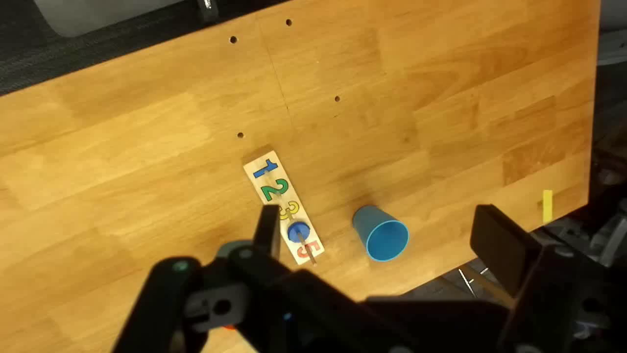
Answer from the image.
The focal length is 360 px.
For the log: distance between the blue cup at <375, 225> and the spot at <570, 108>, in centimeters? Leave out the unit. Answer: 46.3
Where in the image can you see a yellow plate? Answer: not in view
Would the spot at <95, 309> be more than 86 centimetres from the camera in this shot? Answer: no
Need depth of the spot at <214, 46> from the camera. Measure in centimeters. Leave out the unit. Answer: 48.2
